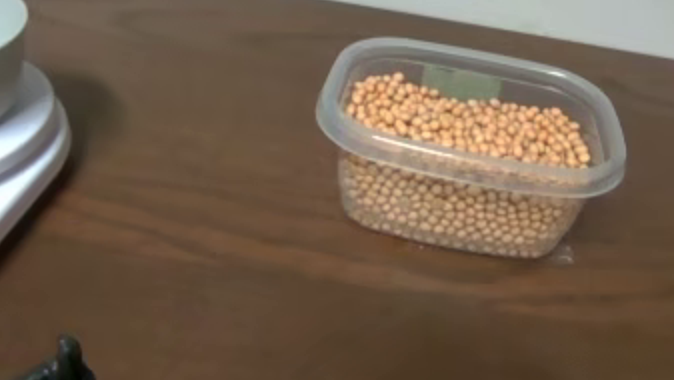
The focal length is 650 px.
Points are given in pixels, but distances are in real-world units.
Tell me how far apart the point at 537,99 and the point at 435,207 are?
0.108 metres

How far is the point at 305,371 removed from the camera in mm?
288

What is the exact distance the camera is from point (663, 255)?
1.200ft

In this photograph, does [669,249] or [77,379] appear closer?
[77,379]

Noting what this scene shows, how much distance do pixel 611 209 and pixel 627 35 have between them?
0.843ft

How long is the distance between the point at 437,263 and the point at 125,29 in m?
0.321

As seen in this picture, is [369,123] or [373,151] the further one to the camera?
[369,123]

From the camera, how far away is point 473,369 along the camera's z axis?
0.295m

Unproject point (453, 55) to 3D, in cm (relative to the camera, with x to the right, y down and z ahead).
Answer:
(7.0, -8.1, 38.2)

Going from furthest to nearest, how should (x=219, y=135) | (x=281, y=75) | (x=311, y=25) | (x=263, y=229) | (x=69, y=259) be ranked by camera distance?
(x=311, y=25) > (x=281, y=75) > (x=219, y=135) > (x=263, y=229) > (x=69, y=259)

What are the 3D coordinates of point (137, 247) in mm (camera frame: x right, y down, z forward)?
(-99, 28, 337)

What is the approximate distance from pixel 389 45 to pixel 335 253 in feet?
0.412

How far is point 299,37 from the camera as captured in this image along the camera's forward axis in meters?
0.538

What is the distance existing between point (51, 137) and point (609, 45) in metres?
0.478

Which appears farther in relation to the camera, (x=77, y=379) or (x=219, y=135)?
(x=219, y=135)

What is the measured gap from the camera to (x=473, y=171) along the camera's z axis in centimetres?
29.6

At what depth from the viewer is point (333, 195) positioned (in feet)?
1.255

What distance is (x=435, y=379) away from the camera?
28.9 centimetres

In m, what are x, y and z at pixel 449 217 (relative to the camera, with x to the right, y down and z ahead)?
(0.058, 0.014, 0.332)

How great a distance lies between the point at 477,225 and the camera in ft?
1.091

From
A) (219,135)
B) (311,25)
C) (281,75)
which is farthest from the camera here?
(311,25)

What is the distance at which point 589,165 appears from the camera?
33.2 cm

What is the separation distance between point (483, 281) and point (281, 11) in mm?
337
